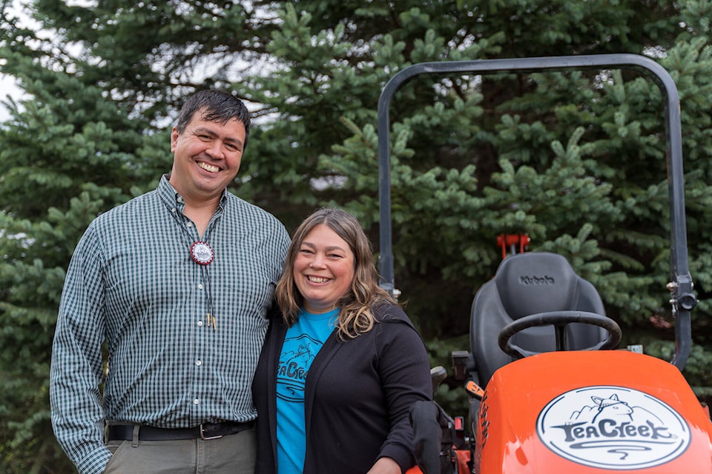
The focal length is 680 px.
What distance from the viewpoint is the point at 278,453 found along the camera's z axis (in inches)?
81.4

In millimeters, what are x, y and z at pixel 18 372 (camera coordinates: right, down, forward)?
(-2091, 844, 4223)

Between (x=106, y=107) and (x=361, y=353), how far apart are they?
133 inches

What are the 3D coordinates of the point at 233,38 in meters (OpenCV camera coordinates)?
(-0.95, -1.53, 5.27)

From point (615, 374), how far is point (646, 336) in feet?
8.80

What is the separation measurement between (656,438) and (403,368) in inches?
27.1

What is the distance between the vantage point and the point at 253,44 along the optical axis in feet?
17.4

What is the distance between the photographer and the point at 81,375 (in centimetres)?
207

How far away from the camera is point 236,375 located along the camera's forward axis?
2.14 metres

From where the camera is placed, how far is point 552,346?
3.36 metres

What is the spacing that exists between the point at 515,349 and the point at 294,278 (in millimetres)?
916

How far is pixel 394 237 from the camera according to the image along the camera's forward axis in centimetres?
503

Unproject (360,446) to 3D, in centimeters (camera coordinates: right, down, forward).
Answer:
(1, 62, 199)

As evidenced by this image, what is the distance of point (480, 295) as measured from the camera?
3.32 meters

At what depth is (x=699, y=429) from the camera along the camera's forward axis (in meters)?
1.79

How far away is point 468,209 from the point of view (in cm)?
409

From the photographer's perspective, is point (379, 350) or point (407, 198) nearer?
point (379, 350)

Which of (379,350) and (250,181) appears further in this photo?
(250,181)

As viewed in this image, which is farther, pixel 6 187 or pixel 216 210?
pixel 6 187

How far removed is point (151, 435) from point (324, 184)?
10.6 feet

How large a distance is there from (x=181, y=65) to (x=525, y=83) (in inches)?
106
